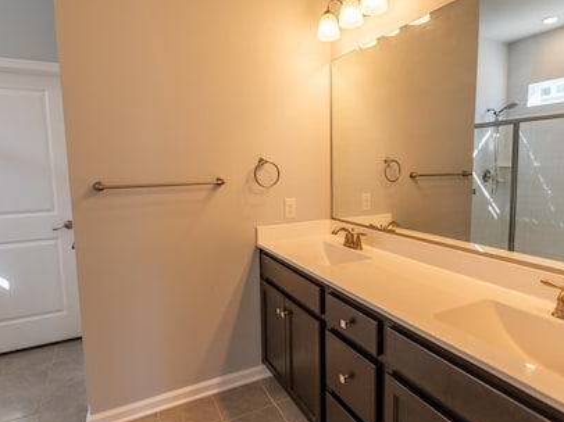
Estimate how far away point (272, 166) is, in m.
2.241
